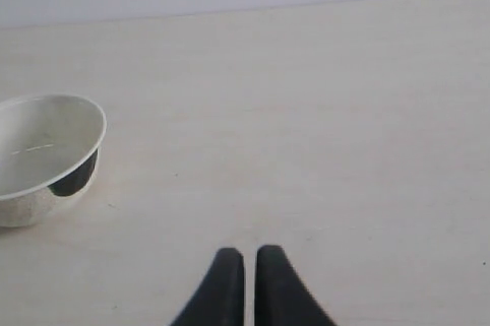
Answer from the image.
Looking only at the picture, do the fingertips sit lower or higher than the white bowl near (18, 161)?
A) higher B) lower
B)
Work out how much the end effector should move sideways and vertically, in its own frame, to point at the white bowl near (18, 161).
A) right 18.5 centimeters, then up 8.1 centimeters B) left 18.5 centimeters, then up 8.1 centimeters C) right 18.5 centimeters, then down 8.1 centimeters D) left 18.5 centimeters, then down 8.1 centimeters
D)
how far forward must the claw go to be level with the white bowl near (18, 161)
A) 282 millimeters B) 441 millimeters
A)
